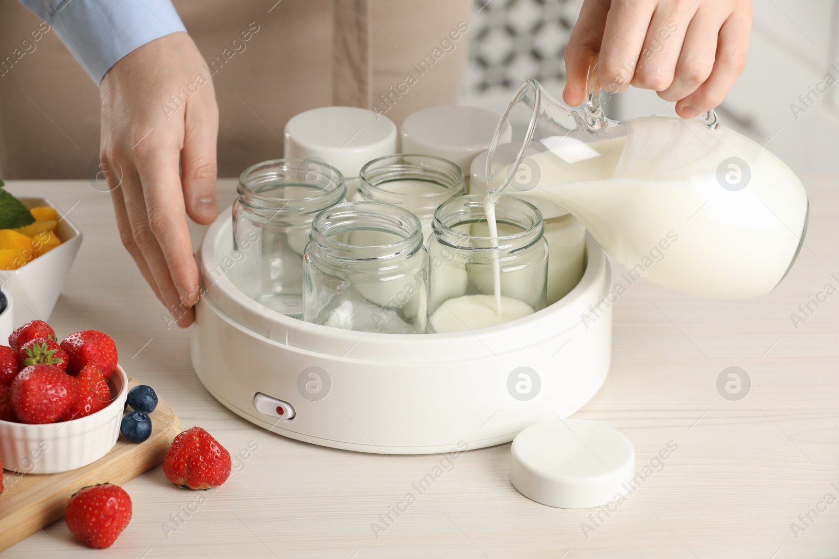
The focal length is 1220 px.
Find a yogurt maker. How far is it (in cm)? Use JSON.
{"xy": [396, 367], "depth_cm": 66.4}
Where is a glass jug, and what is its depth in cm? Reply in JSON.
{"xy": [658, 192], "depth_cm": 66.9}
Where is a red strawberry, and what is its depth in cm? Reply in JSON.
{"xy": [196, 461], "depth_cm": 64.8}
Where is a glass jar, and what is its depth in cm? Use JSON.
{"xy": [279, 228], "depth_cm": 76.4}
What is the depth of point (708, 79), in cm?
68.6
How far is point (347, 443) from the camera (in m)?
0.688
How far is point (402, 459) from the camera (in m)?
0.691
